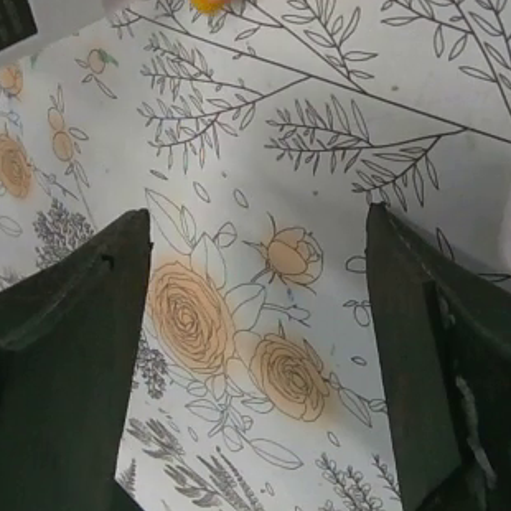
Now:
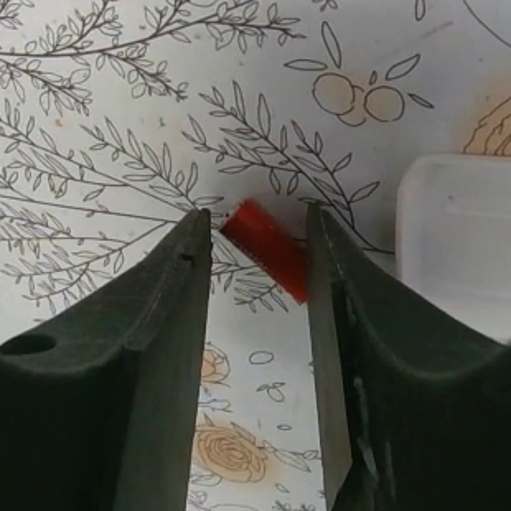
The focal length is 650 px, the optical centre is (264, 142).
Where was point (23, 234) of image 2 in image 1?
[169, 71]
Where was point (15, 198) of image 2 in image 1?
[173, 29]
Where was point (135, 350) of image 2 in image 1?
on the gripper
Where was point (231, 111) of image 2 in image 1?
out of view
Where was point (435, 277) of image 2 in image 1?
out of view
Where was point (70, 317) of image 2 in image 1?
on the gripper
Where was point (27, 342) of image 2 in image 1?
on the gripper
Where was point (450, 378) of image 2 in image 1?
on the gripper
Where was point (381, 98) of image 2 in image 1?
out of view
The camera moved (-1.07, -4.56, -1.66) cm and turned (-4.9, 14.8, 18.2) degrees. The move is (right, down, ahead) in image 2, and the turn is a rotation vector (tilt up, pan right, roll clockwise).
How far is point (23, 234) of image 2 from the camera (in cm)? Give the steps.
In image 1: (169, 71)
Lens distortion: small
Corrected for the turn = (169, 71) rotated by (4.9, -14.8, -18.2) degrees = (-42, 71)
Shift in y = 71 − 234 = -163 px
Pixels from centre = 71 − 142 = -71 px
Depth = (focal length × move down − pixels from centre × move ahead) ÷ shift = (650 × (-4.56) − (-71) × (-1.66)) ÷ (-163) = (-2964 − 117.86) ÷ (-163) = -3081.86 ÷ (-163) = 18.9 cm
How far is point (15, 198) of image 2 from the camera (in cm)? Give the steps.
In image 1: (173, 29)
Lens distortion: small
Corrected for the turn = (173, 29) rotated by (4.9, -14.8, -18.2) degrees = (-54, 26)
Shift in y = 26 − 198 = -172 px
Pixels from centre = 26 − 142 = -116 px
Depth = (focal length × move down − pixels from centre × move ahead) ÷ shift = (650 × (-4.56) − (-116) × (-1.66)) ÷ (-172) = (-2964 − 192.56) ÷ (-172) = -3156.56 ÷ (-172) = 18.4 cm
